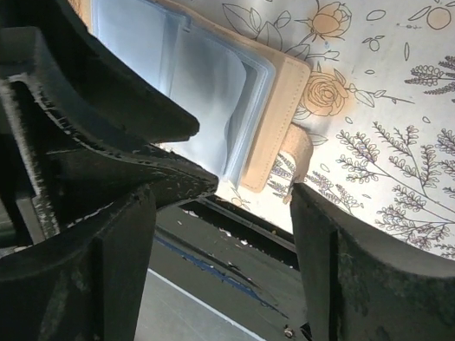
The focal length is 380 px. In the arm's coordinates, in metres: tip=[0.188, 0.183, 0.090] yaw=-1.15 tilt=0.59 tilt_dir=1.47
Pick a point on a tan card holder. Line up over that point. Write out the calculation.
Tan card holder: at (281, 135)
Going straight down, the gripper lands at: (299, 102)
Gap right in the picture ≈ -0.009 m
Gap up in the picture ≈ -0.025 m
Picture right, in the arm's axes = (cos(yaw), sin(yaw)) = (cos(-1.15), sin(-1.15)) = (0.408, -0.913)
Picture up, in the arm's axes = (-sin(yaw), cos(yaw)) = (0.913, 0.408)
Move = gap right × picture right + gap up × picture up = -0.009 × (0.408, -0.913) + (-0.025) × (0.913, 0.408) = (-0.026, -0.002) m
New position = tip + move = (0.188, 0.183) + (-0.026, -0.002) = (0.162, 0.181) m
Length of the move = √((-0.026)² + (-0.002)²) = 0.026 m
Already lined up (within 0.02 m)? 0.026 ≥ 0.02, so no
